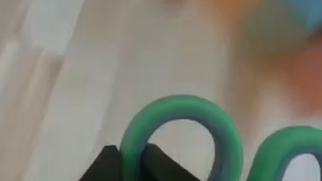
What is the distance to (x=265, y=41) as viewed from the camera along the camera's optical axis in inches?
12.20

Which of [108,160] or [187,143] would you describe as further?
[187,143]

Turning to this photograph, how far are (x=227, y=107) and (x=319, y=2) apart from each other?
10.1cm

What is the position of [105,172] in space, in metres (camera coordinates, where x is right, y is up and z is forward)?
(-0.014, -0.021, 0.081)

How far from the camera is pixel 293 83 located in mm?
314

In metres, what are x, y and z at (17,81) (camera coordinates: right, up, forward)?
(-0.104, 0.007, 0.218)

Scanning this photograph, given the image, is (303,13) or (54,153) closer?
(54,153)

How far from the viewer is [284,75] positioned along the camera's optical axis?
1.030 ft

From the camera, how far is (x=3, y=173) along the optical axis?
195 millimetres

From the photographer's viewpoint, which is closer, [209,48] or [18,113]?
[18,113]

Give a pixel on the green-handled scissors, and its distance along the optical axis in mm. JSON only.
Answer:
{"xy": [234, 166], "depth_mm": 114}

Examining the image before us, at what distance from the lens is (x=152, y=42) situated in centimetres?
27.3

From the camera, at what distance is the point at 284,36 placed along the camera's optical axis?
0.29 meters

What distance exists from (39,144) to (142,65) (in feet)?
0.34

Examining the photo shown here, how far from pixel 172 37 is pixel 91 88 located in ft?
0.29

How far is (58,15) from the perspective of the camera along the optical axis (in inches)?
9.76

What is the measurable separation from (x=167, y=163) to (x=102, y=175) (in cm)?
2.0

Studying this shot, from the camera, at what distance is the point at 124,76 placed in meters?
0.25
